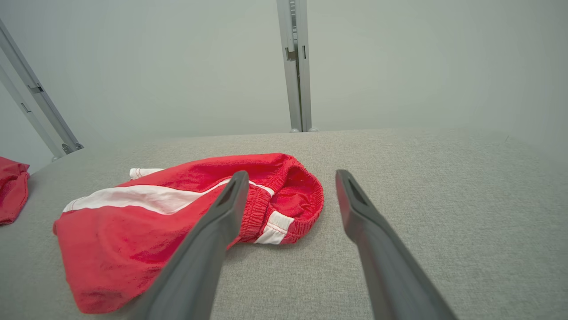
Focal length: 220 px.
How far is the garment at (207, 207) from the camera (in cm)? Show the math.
Physical size ~ 26.8 cm
Opposite edges: (63, 262), (307, 170)
Size in the image = sqrt((307 - 63)**2 + (262 - 170)**2) = 261 px
Distance from the camera = focal length * physical size / size in the image = 220 * 26.8 / 261 = 22.6 cm
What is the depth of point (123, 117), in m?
0.861
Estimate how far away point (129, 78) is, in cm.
76.9
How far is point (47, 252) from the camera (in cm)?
26.5
